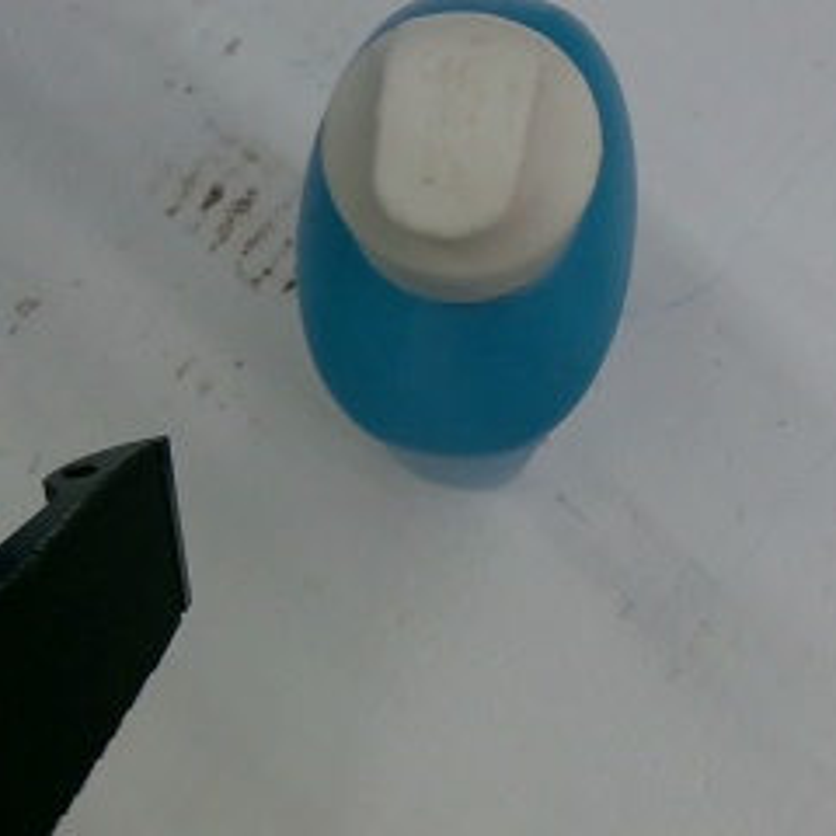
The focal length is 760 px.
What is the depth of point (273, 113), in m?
0.288
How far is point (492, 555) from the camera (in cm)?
26.9
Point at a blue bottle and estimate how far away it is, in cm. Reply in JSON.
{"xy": [468, 189], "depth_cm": 7.6}
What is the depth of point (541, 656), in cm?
26.6
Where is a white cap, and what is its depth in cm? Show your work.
Location: (465, 116)
Opposite edges: (336, 92), (579, 213)
Span in the image = √((579 − 336)² + (213 − 92)²) = 271 px
Actual span ≈ 3.0 cm
Depth = focal length × actual span / span in the image = 760 × 3.0 / 271 = 8.4 cm
